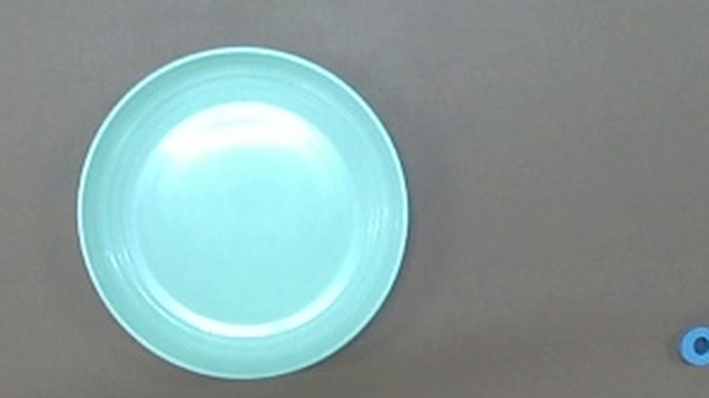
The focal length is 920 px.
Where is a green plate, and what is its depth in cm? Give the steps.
Pixel: (246, 208)
Edge pixels: (242, 48), (242, 377)
Apparent size = 377 - 48 = 329 px
True size ≈ 19.7 cm
Depth = focal length × true size / apparent size = 920 × 19.7 / 329 = 55.1 cm
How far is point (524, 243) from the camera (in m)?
0.57
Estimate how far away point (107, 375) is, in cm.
58.7
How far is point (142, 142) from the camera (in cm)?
55.6
